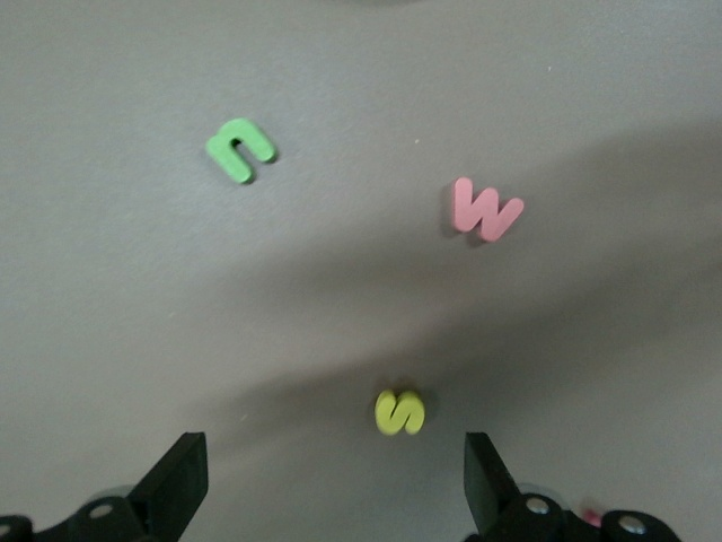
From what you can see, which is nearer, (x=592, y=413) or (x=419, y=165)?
(x=419, y=165)

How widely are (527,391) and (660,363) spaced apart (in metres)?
0.076

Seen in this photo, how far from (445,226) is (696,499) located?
8.69 inches

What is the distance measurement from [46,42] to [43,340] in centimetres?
13.4

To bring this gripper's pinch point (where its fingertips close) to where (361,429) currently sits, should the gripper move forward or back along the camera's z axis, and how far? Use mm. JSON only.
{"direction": "forward", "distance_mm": 63}

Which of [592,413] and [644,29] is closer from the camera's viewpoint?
[644,29]

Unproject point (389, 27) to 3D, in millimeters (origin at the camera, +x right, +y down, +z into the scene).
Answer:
(12, -114, 199)

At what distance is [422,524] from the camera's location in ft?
0.784

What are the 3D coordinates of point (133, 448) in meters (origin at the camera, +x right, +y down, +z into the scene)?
(-0.116, 0.087, 0.218)

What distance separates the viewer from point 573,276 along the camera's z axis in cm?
22.5

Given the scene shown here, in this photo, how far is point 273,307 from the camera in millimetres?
214

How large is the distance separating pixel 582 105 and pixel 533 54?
0.035 meters

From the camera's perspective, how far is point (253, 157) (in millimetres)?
202

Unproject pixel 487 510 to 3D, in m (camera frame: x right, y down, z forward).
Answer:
(0.034, 0.065, 0.121)

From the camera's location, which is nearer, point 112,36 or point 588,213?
point 112,36

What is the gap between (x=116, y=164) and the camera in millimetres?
198

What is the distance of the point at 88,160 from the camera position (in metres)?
0.196

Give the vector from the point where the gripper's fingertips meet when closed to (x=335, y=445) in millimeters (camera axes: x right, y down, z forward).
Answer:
(-5, 26, 63)

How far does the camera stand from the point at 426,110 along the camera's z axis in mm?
206

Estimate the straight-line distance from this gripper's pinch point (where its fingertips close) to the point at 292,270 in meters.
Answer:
0.084

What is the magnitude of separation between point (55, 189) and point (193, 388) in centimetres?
11.2

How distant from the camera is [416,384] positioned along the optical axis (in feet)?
0.742

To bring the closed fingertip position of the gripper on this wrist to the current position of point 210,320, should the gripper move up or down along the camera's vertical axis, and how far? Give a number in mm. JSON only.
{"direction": "up", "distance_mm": 41}

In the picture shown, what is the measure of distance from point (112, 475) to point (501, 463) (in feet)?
0.647

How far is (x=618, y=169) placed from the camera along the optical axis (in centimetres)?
21.8
